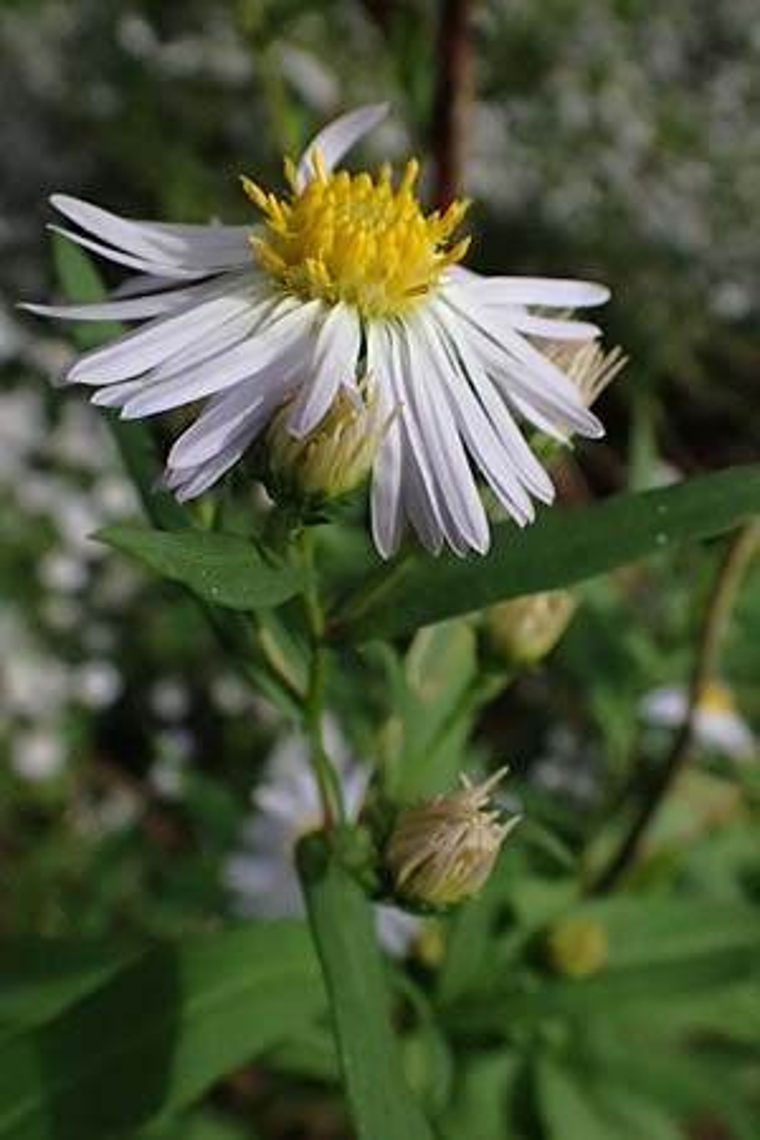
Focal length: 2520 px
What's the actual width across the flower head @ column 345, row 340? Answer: Edge to edge, the flower head @ column 345, row 340 spans 23 mm.
